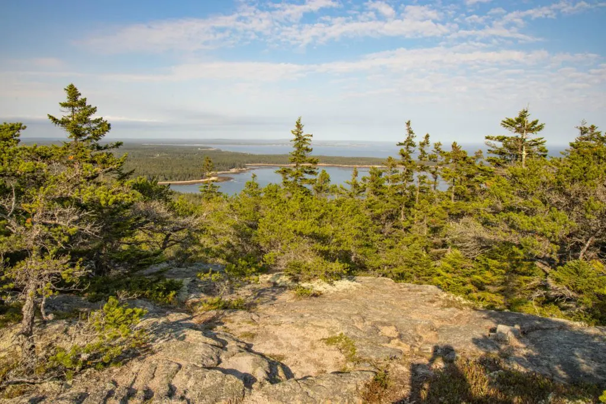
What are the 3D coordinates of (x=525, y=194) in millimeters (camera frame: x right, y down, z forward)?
(13348, -427, 18734)

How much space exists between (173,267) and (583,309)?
987 inches

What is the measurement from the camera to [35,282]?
832 centimetres

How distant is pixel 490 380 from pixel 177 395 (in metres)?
8.53

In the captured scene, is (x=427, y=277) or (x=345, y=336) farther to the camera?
(x=427, y=277)

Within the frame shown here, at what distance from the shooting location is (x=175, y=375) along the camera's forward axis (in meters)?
8.30

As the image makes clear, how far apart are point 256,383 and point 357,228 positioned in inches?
570

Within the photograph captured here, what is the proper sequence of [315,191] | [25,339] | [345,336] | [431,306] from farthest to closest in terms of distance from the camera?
[315,191]
[431,306]
[345,336]
[25,339]

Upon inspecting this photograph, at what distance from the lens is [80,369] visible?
8.24 meters

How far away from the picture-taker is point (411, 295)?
17.9 metres

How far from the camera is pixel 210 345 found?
1030 centimetres

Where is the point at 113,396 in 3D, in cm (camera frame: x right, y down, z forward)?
(-440, 453, 725)

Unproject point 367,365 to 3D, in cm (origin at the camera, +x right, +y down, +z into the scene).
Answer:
(210, 533, 1018)

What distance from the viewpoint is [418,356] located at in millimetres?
10945

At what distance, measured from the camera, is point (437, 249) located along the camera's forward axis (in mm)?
32250

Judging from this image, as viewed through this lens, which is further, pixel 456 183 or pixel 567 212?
pixel 456 183

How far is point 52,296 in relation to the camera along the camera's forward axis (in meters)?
13.0

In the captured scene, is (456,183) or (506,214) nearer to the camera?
(506,214)

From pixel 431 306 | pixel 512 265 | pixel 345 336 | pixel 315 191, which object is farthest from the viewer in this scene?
pixel 315 191

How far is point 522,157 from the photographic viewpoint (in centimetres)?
2905

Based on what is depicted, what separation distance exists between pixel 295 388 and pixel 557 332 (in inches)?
408

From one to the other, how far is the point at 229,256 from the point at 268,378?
46.8 ft

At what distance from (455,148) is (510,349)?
29.9 meters
